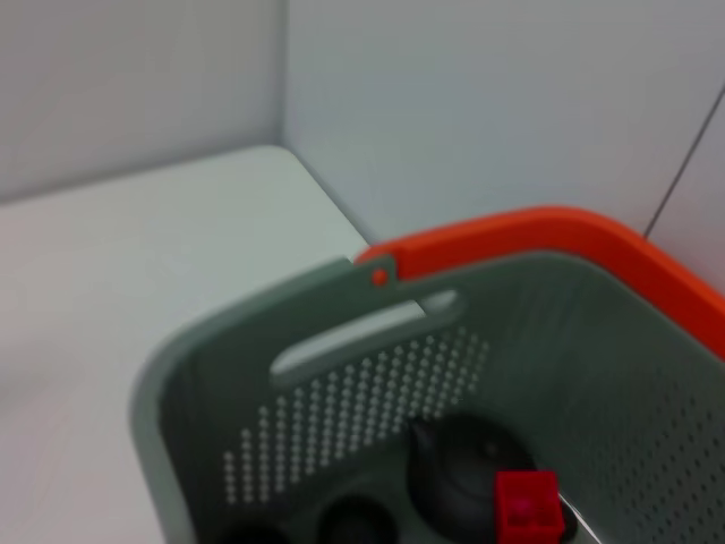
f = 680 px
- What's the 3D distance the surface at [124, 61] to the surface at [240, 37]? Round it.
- ~4 in
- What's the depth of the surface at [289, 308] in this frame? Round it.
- Around 11 in.
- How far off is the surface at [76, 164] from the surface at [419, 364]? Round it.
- Best guess: 15 in.
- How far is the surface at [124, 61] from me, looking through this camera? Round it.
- The surface at [124, 61] sits about 22 in away.
